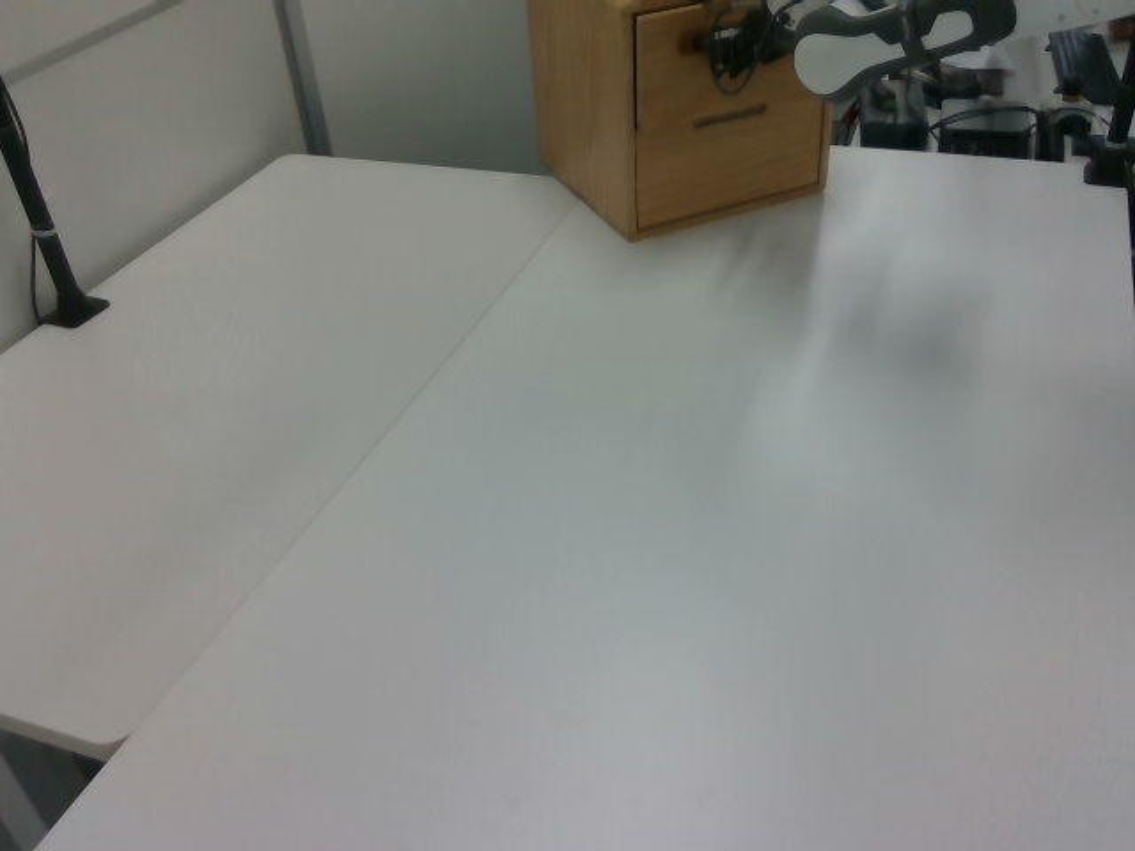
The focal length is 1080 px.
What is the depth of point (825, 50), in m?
1.141
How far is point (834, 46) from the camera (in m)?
1.134
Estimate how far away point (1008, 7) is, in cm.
100.6
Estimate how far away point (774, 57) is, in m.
1.421
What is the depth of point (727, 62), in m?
1.411
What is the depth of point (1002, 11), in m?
1.007
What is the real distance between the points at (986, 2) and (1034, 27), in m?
0.053
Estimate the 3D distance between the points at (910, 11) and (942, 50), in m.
0.050
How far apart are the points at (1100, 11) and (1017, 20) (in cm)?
7.1
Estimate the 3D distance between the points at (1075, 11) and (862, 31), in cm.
20.2
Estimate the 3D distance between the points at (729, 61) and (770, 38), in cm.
9.7
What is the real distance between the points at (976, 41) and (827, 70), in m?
0.162
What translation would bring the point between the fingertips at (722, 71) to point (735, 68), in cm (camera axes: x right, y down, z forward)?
1.6, -0.2, -0.7
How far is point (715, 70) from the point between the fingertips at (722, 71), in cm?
3.1
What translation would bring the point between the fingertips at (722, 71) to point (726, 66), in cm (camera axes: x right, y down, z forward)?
-0.2, 0.9, -4.9
